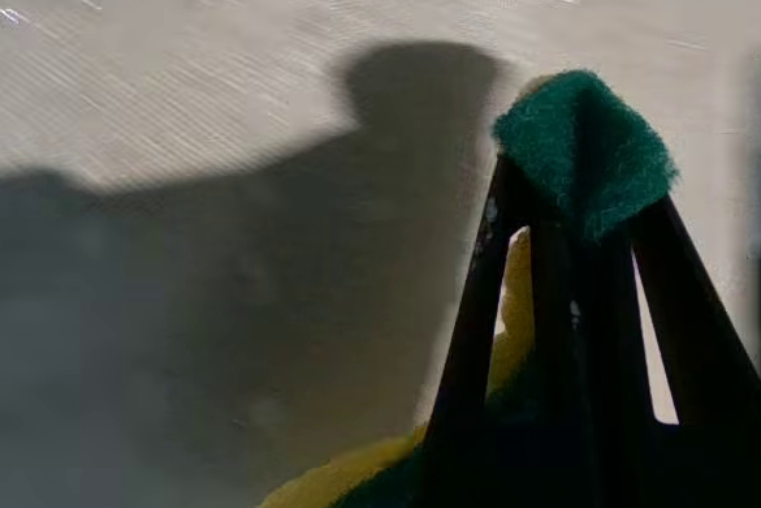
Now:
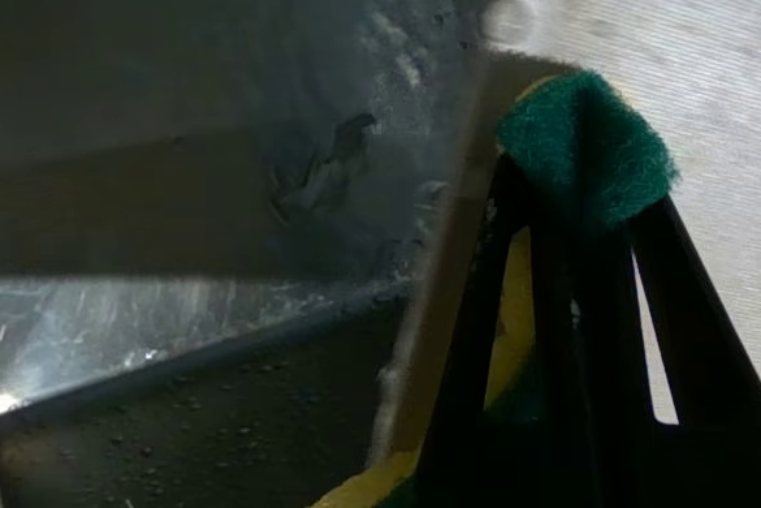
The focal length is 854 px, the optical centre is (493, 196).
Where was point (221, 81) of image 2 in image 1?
out of view
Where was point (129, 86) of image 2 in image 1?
out of view
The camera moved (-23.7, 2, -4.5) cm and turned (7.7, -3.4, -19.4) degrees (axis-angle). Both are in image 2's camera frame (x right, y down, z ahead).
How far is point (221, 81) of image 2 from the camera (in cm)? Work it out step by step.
In image 1: out of view, so can't triangulate
Depth ≈ 40.7 cm
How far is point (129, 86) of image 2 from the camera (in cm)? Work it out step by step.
In image 1: out of view, so can't triangulate
Depth ≈ 37.9 cm
